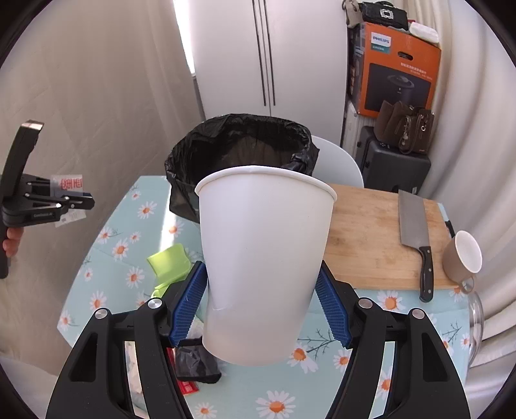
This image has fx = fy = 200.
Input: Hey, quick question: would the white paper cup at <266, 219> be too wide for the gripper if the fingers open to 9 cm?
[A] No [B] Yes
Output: [A]
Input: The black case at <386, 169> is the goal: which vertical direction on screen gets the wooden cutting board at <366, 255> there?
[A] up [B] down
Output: [A]
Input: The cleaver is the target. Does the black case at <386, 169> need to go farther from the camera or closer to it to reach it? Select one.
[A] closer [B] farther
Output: [A]
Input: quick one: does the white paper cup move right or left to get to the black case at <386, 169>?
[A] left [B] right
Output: [B]
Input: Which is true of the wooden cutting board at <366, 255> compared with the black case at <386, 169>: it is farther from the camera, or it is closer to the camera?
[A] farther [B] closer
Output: [B]
